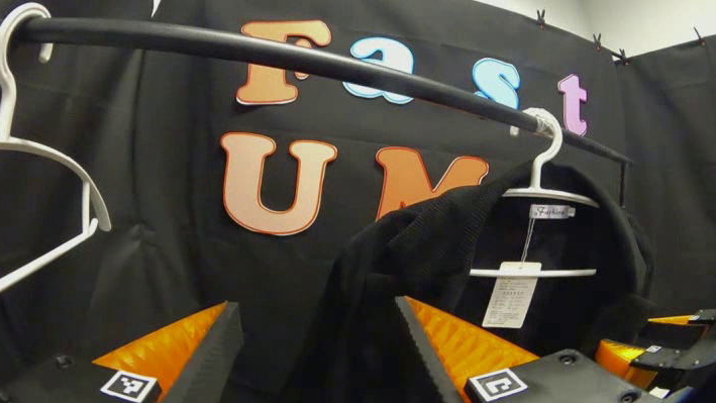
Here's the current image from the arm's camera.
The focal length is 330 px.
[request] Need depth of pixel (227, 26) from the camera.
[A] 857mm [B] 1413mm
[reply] A
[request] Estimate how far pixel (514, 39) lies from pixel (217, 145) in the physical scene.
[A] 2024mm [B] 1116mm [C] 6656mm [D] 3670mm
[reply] B
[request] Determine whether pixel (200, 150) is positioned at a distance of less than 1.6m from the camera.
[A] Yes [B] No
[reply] A
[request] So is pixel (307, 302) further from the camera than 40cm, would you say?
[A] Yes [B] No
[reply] A
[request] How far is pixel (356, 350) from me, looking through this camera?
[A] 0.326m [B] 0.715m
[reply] A
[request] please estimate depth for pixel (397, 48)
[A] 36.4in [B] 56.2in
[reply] A
